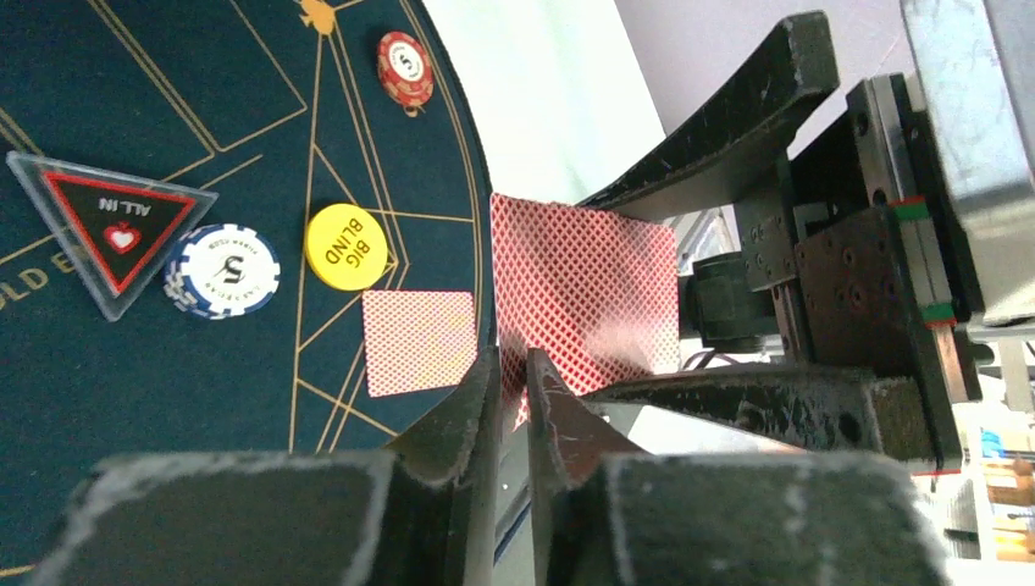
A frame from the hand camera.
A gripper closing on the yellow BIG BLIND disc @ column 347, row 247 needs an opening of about 5 centimetres.
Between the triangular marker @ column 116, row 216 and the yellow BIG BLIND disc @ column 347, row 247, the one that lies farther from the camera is the yellow BIG BLIND disc.
